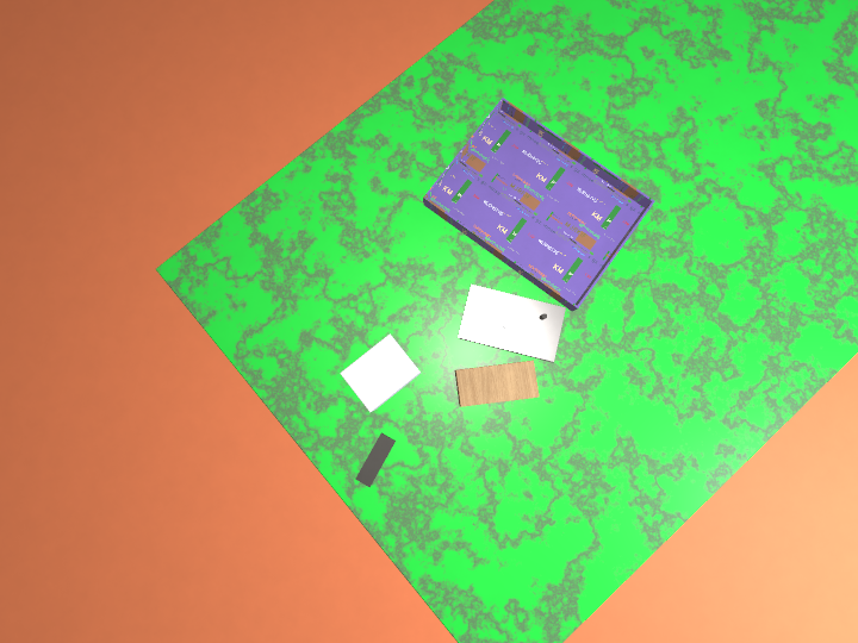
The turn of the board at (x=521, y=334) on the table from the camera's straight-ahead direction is 75°.
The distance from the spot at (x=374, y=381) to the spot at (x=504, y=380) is 9 in.
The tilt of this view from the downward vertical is 8°.
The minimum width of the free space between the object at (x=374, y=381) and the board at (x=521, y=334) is 4 in.
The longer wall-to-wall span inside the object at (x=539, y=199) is 14 in.
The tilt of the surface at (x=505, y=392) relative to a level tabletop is 0°.
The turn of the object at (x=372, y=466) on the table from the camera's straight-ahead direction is 30°.
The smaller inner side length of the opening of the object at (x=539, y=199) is 10 in.
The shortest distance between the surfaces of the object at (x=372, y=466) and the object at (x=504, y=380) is 5 in.
